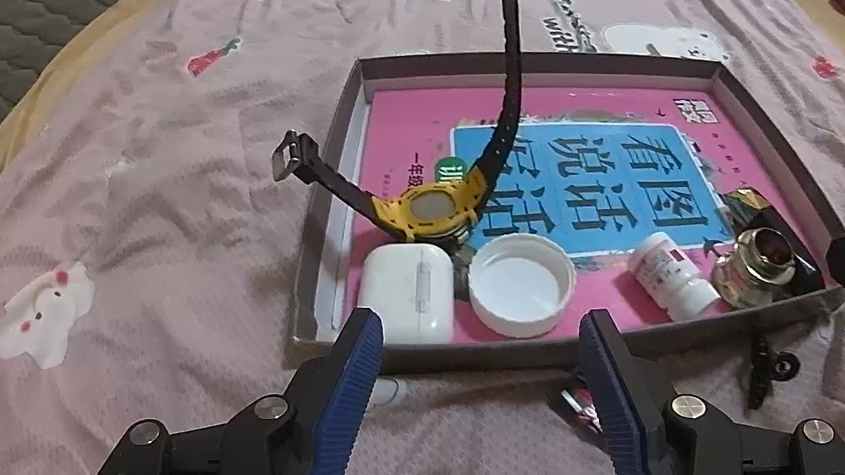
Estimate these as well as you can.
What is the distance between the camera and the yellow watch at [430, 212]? Somewhere near 9.3 in.
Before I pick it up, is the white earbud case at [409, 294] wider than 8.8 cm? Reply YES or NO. NO.
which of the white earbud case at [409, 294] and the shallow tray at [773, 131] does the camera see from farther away The shallow tray, by depth.
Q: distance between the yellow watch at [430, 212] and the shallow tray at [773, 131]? Around 9.9 in, point to point.
